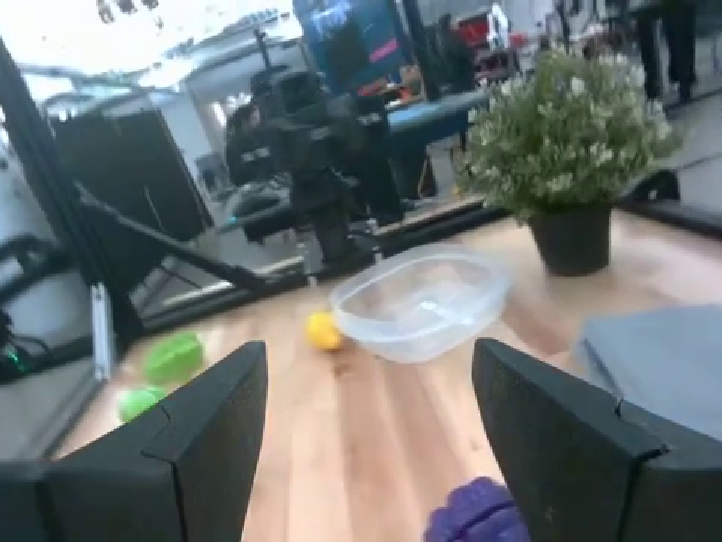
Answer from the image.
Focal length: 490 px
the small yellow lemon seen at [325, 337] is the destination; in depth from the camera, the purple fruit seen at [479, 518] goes farther
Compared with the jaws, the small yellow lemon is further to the left in the image.
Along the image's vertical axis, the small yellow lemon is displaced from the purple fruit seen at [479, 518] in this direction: up.
